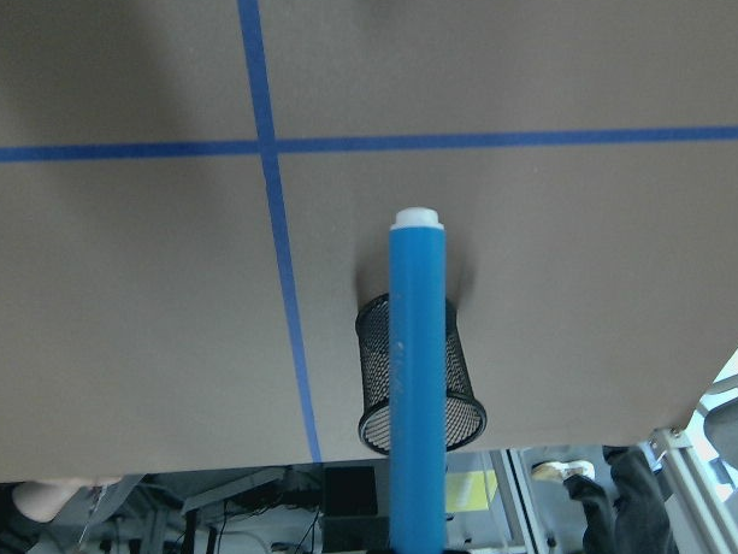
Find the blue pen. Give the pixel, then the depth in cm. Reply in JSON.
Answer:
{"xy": [415, 389], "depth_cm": 13.9}

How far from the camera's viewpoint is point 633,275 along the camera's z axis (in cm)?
43.6

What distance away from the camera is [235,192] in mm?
352

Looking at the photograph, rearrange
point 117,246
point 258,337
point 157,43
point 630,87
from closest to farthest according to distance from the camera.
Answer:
point 157,43 → point 630,87 → point 117,246 → point 258,337

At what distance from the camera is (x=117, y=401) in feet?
1.669

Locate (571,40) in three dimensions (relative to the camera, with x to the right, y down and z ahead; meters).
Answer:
(0.108, -0.127, 0.299)

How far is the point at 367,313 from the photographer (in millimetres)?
441

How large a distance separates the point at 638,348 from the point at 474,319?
0.166 m

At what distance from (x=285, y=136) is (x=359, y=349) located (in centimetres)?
21.5

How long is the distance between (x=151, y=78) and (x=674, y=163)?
0.323m

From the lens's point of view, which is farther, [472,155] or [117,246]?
[117,246]

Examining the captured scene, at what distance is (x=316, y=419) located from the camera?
0.556m

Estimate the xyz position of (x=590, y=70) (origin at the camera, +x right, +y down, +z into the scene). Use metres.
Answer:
(0.124, -0.116, 0.313)

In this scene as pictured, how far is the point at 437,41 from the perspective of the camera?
0.294 metres

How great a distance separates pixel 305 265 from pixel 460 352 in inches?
5.34

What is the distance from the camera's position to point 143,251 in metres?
0.383

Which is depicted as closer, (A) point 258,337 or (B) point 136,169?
(B) point 136,169

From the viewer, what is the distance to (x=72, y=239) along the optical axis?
1.211 feet
